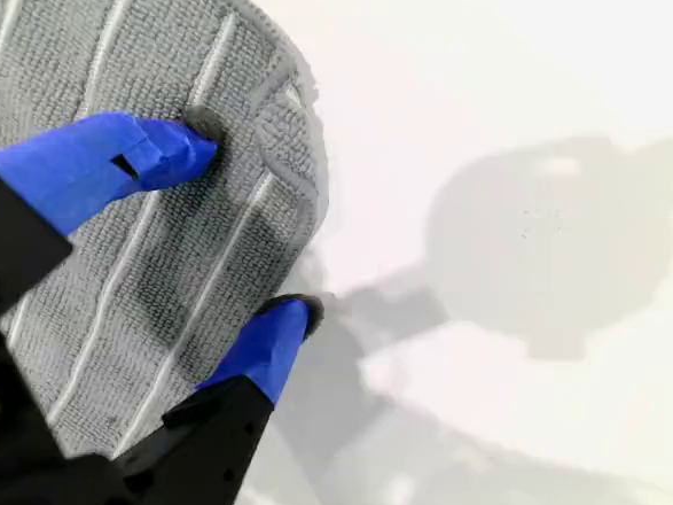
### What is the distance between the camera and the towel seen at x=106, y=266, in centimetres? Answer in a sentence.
Along the camera's viewing axis, the towel seen at x=106, y=266 is 17.8 centimetres out.

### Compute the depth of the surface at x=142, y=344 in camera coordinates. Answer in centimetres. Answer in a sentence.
The z-distance from the camera to the surface at x=142, y=344 is 18.6 centimetres.

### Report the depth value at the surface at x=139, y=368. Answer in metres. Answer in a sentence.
Relative to the camera, the surface at x=139, y=368 sits at a depth of 0.190 metres.

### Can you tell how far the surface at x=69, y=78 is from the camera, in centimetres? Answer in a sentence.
The depth of the surface at x=69, y=78 is 16.0 centimetres.

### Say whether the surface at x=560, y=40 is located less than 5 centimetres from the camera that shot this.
No

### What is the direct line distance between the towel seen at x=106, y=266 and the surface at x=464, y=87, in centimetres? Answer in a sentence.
The surface at x=464, y=87 lies at a distance from the towel seen at x=106, y=266 of about 13.0 centimetres.

